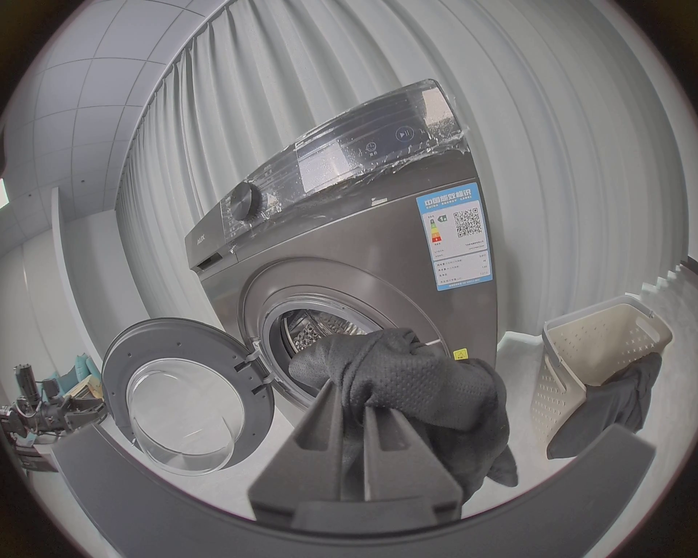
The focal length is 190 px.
1. Depth-wise, which is further back, the spot at pixel x=506, y=311 or the spot at pixel x=275, y=245?
spot at pixel x=506, y=311
2. How far back from the lens is the spot at pixel x=357, y=291 in cm?
27.0
3. How much more distant than the spot at pixel x=320, y=231 is the spot at pixel x=216, y=255 in cm?
10.4
4. Give me the direct distance from the spot at pixel x=506, y=311 to the spot at pixel x=275, y=245. [cm]
99.2
5. Between the spot at pixel x=402, y=308 and the spot at pixel x=216, y=255, what's the distance in cm?
37.6
6. Depth to the spot at pixel x=298, y=401, please. [cm]
47.3
7. Compute the depth of the spot at pixel x=402, y=308 in camera coordinates. [cm]
25.2
8. Give an estimate of the distance between the spot at pixel x=357, y=291 and the spot at pixel x=320, y=231. [cm]
9.8
